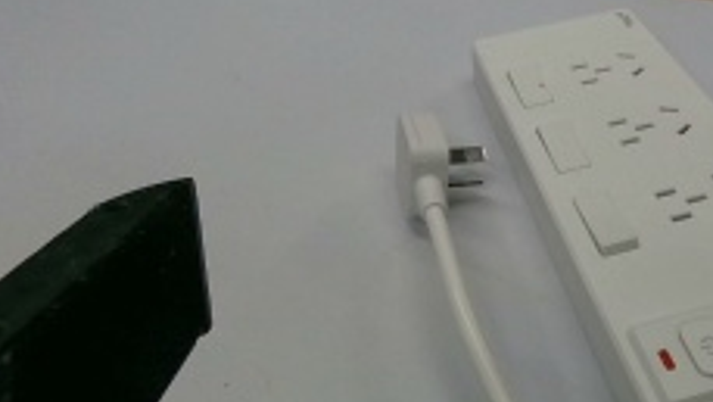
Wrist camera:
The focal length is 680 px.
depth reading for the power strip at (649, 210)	23.0 cm
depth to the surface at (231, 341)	26.2 cm
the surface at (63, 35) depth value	47.0 cm
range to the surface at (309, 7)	43.9 cm
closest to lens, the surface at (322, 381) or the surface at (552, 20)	the surface at (322, 381)
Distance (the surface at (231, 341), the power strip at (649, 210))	15.9 cm
